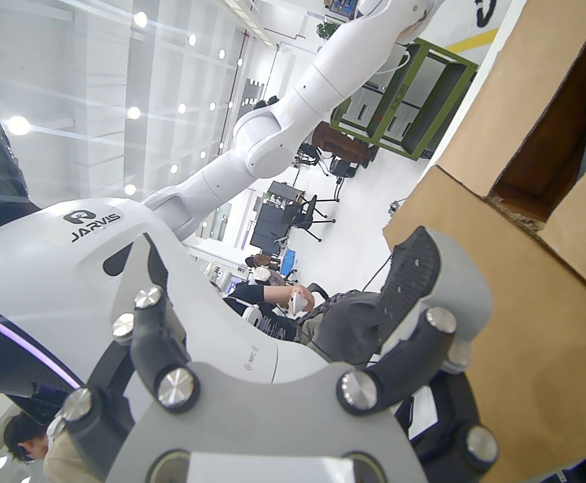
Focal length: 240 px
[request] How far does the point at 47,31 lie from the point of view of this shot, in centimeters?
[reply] The estimated depth of the point at 47,31 from the camera is 212.0 cm.
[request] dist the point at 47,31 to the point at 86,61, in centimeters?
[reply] Measured in 3D, the distance from the point at 47,31 to the point at 86,61 is 53.7 cm.
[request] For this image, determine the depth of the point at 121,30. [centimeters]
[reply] The distance between the lens and the point at 121,30 is 284.5 cm.
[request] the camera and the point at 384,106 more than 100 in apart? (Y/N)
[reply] N
